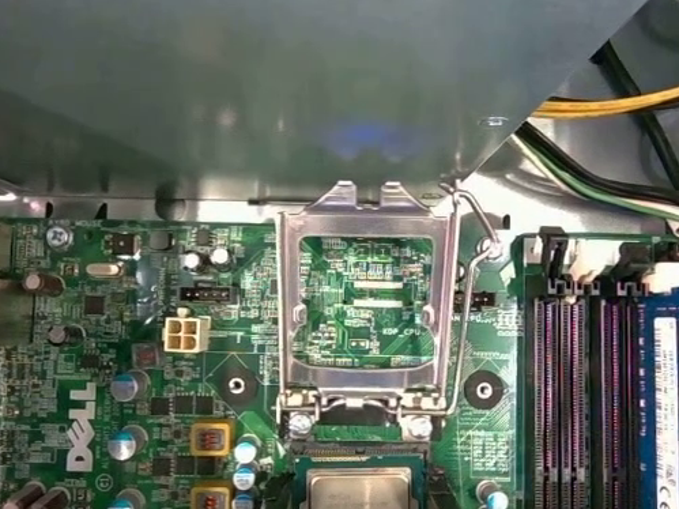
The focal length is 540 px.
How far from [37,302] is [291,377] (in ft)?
0.267

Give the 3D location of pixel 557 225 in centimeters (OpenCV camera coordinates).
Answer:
(7.2, -0.9, 17.8)

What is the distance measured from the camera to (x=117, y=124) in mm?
108

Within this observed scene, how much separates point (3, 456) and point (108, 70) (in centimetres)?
13.2

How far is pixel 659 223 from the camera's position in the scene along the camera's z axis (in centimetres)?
17.5

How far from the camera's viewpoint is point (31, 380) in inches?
6.28

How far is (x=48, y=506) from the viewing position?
0.147 meters

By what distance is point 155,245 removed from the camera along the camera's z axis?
0.537ft

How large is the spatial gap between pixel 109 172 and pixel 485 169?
11.6 centimetres

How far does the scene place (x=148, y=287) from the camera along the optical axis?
0.164m

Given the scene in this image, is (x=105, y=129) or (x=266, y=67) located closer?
(x=266, y=67)

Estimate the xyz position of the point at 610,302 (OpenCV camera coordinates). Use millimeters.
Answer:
(81, 14, 159)

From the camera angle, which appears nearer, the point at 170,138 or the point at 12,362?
the point at 170,138

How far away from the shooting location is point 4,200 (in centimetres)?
17.0

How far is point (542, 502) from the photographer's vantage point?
0.156m

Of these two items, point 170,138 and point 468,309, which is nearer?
point 170,138

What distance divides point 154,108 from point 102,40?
0.080 ft
